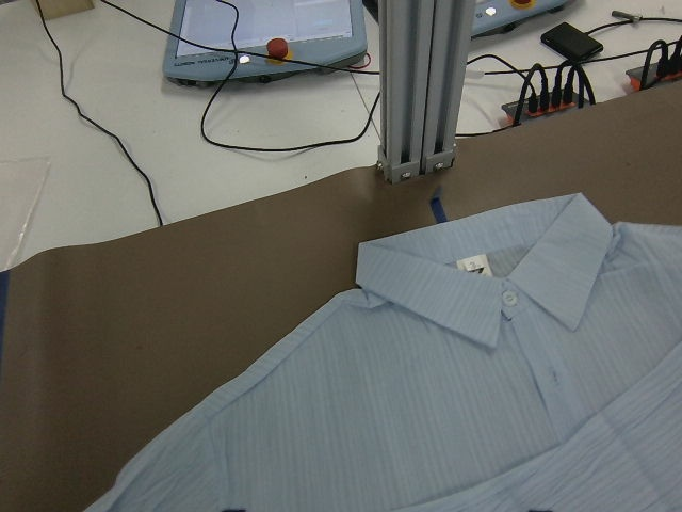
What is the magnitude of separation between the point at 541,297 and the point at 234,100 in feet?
1.66

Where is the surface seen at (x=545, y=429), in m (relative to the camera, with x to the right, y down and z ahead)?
(0.143, 0.123, 0.346)

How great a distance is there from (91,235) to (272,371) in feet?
1.15

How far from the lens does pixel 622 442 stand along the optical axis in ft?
1.11

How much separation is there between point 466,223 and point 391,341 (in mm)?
130

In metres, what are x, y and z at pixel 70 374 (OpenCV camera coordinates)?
(-0.219, 0.097, 0.398)

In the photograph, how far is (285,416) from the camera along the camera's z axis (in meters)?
0.37

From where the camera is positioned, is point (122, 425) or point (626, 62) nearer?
point (122, 425)

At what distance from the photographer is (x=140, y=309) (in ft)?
1.39

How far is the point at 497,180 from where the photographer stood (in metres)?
0.46

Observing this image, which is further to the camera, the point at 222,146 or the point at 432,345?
the point at 222,146

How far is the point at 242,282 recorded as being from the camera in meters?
0.43

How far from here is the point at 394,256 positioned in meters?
0.43

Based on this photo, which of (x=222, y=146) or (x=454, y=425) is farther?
(x=222, y=146)

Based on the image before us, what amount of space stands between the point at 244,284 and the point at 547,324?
25.0 cm

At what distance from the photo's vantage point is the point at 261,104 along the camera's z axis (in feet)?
2.27

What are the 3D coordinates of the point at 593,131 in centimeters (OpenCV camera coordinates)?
(24.5, -12.0, 48.1)

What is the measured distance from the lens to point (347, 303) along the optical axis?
40.9cm

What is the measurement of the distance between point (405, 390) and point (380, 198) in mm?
179

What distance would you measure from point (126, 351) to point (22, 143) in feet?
1.53

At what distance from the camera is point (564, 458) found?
0.34m

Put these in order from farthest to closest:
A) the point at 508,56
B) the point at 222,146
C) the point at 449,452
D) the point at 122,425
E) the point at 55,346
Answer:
the point at 508,56 → the point at 222,146 → the point at 55,346 → the point at 122,425 → the point at 449,452

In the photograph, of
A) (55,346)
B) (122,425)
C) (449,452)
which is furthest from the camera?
(55,346)
